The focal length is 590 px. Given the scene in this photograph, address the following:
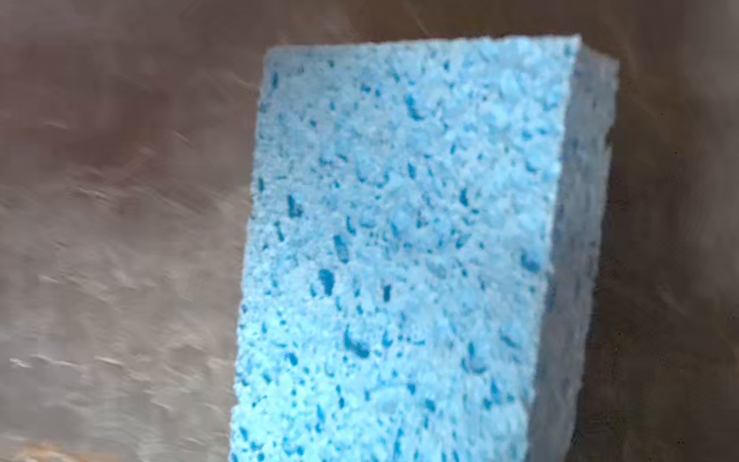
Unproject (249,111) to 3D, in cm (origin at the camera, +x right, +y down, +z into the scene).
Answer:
(-3.4, -3.4, 18.8)

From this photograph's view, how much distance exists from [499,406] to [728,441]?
6.1 centimetres

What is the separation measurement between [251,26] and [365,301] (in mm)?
114

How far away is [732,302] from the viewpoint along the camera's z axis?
0.365 feet

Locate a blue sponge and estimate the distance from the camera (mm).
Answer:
[391, 300], 102 mm

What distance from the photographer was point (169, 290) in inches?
7.96

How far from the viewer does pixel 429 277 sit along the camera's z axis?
96 millimetres

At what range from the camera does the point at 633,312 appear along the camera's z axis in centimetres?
12.2

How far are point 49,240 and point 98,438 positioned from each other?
0.069m

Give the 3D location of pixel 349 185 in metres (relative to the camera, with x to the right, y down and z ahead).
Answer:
(-0.003, -0.008, 0.110)

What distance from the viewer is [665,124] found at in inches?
4.74

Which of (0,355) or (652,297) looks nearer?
(652,297)

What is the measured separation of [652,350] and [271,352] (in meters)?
0.080

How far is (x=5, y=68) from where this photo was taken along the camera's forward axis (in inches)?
10.19

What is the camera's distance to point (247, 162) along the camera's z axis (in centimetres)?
18.7

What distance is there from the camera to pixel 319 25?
175 mm

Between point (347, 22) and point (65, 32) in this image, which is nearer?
point (347, 22)

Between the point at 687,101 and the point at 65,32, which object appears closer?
the point at 687,101
